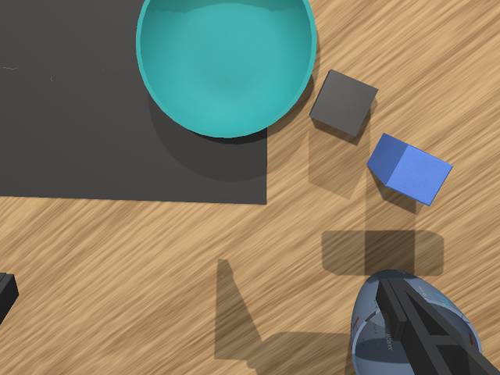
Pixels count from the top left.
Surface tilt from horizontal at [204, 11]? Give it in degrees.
approximately 2°
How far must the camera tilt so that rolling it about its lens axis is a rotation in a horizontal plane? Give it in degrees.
approximately 14°
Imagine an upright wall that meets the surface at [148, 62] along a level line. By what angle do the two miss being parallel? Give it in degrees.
approximately 38°
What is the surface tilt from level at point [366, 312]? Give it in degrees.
approximately 89°
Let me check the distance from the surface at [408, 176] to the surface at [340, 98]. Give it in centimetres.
approximately 6.8 centimetres
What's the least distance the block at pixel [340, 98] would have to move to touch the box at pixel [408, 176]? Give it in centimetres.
approximately 2.0 centimetres
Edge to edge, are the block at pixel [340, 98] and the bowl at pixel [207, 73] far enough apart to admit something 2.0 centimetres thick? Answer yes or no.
no
